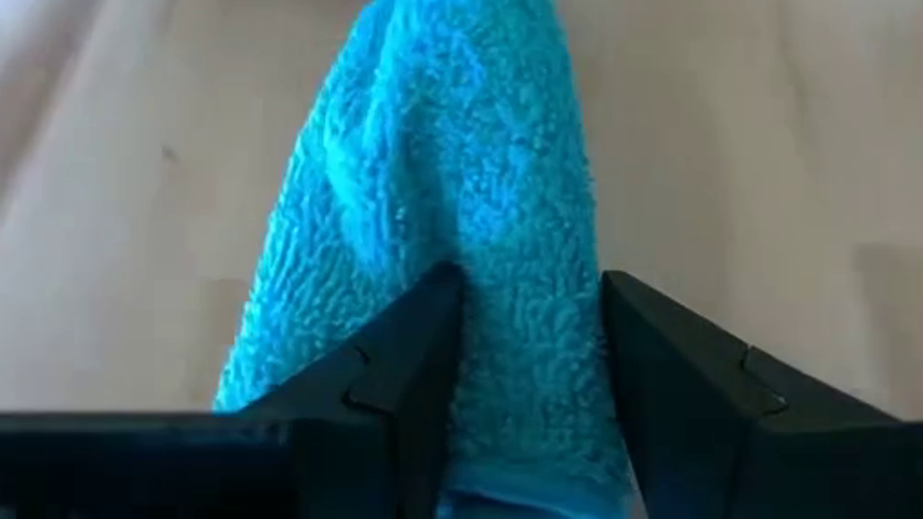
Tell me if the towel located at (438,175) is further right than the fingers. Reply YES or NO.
NO
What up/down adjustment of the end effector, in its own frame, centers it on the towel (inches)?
up 0.9 inches
